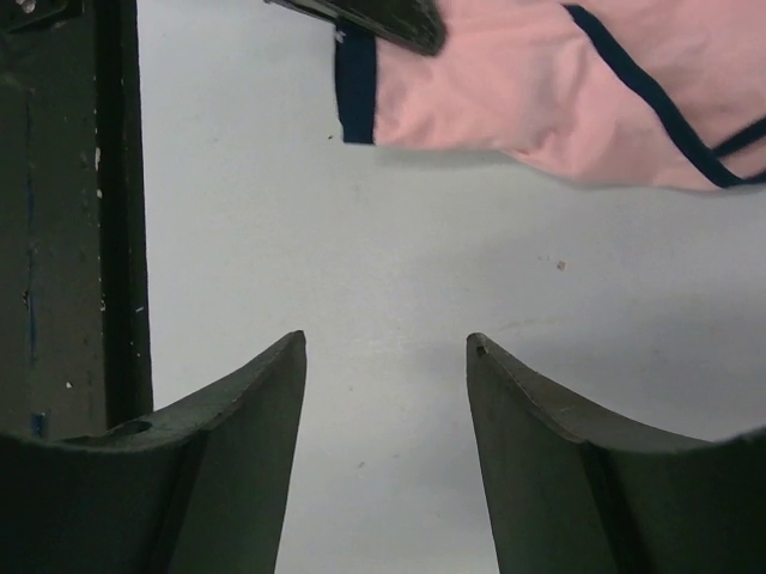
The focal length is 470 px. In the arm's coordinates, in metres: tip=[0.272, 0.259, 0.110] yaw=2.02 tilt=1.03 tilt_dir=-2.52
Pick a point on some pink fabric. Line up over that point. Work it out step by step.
Pink fabric: pixel (520, 84)
Going straight down, the gripper lands at: (439, 343)
Error right in the picture ≈ 0.045 m
Error up in the picture ≈ 0.110 m
Picture right, in the arm's axes = (cos(yaw), sin(yaw)) = (cos(2.02), sin(2.02)) = (-0.434, 0.901)
Picture up, in the arm's axes = (-sin(yaw), cos(yaw)) = (-0.901, -0.434)
Move = error right × picture right + error up × picture up = 0.045 × (-0.434, 0.901) + 0.110 × (-0.901, -0.434) = (-0.119, -0.007) m
Target = tip + move = (0.272, 0.259) + (-0.119, -0.007) = (0.153, 0.252) m
Length of the move = √((-0.119)² + (-0.007)²) = 0.119 m
Already lined up (within 0.02 m)? 0.119 ≥ 0.02, so no
